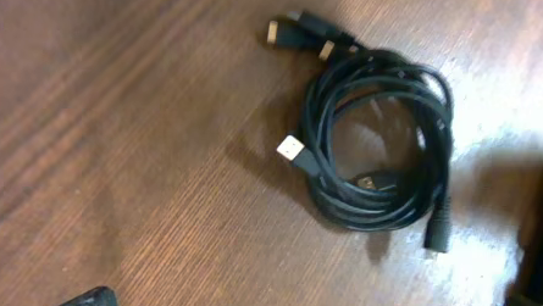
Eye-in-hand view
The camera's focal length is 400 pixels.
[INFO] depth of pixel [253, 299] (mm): 247
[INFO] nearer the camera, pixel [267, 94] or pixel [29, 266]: pixel [29, 266]
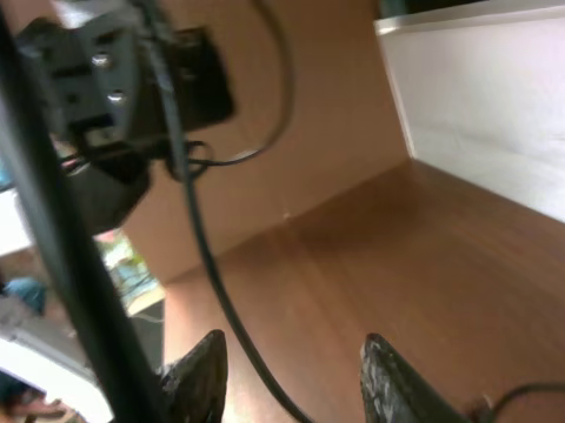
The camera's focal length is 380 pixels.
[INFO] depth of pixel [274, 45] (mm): 888
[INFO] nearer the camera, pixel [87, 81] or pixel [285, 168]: pixel [87, 81]
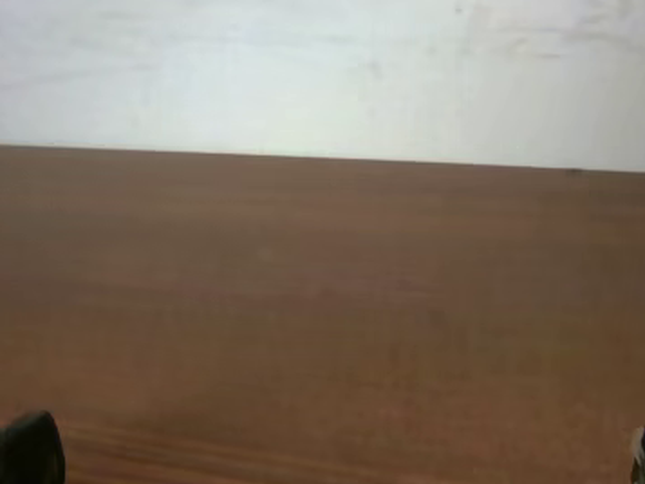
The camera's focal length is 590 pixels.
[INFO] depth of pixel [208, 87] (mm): 627
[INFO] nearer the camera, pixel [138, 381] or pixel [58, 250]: pixel [138, 381]
